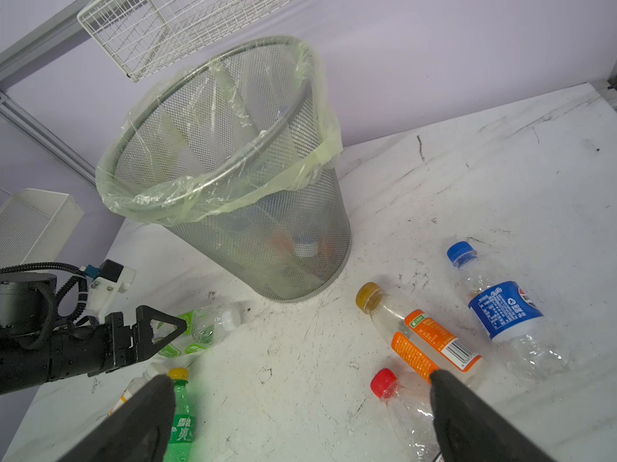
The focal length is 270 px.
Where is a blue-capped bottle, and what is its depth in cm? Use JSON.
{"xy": [530, 343], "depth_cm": 26.7}
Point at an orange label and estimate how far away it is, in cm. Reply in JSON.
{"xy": [410, 353], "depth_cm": 30.6}
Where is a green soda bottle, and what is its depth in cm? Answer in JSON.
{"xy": [179, 449], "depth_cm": 35.9}
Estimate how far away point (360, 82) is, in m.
0.52
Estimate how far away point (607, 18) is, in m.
0.41
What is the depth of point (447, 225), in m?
0.42
